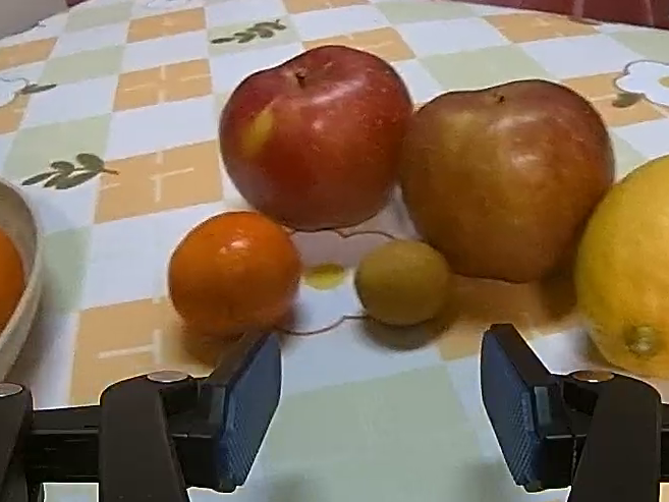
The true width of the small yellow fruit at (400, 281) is 27 mm.
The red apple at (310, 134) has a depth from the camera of 236 mm.
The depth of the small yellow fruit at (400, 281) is 212 mm.
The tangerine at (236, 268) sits 211 mm from the camera.
